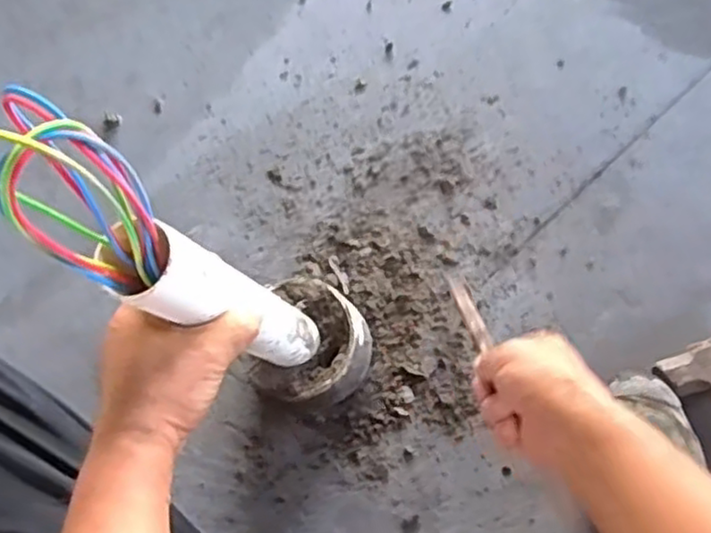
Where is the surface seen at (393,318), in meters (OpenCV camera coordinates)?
(0.038, 0.052, 0.715)

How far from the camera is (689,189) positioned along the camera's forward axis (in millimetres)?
741

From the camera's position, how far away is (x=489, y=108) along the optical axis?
0.78 meters

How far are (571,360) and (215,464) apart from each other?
1.201 feet

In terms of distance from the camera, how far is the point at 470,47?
800mm

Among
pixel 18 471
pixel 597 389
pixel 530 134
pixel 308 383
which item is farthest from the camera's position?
pixel 530 134

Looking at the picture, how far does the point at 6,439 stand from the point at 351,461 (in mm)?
295

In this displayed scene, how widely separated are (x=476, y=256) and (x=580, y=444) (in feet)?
1.03

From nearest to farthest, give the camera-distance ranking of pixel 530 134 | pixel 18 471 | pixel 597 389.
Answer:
pixel 597 389
pixel 18 471
pixel 530 134

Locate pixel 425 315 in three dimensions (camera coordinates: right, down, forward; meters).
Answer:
(0.070, 0.049, 0.715)

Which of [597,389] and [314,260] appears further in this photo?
[314,260]

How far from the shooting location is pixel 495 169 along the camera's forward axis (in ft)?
2.50

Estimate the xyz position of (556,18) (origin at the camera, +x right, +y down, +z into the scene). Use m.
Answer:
(0.229, -0.282, 0.813)

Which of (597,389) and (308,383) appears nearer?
(597,389)

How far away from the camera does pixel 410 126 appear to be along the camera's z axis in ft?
2.56

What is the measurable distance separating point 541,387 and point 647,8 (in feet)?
1.81

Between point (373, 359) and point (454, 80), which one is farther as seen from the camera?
point (454, 80)

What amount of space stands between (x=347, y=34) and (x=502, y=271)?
1.083 ft

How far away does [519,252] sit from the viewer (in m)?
0.73

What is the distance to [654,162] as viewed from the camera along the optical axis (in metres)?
0.76

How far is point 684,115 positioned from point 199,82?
0.53m

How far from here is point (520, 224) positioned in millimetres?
726

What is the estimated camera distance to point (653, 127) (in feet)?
2.52
